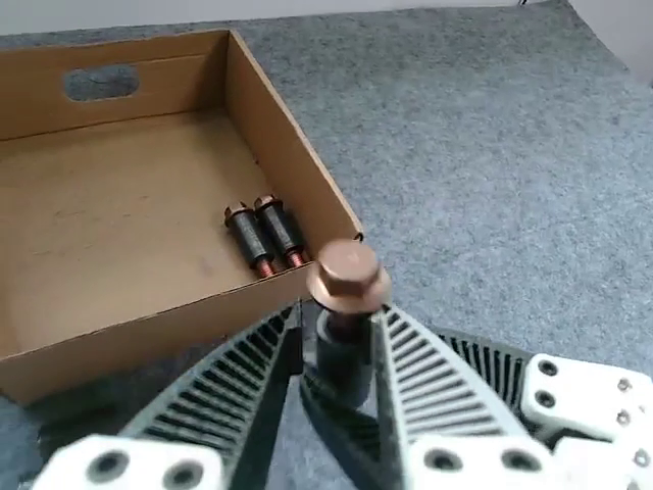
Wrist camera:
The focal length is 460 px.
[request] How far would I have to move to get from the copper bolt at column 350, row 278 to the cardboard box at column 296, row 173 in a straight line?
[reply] 20.1 centimetres.
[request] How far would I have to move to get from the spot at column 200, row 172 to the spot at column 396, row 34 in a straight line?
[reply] 25.0 centimetres.
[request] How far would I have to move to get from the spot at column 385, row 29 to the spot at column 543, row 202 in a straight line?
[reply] 22.3 centimetres.
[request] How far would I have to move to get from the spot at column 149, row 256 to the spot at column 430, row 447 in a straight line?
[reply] 25.3 centimetres.
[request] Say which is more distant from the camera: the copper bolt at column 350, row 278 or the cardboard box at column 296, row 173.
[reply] The cardboard box.
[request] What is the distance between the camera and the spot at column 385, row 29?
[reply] 45.2 centimetres.
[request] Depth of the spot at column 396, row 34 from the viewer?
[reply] 45.2 centimetres.
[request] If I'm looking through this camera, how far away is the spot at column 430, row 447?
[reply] 7.2 centimetres.
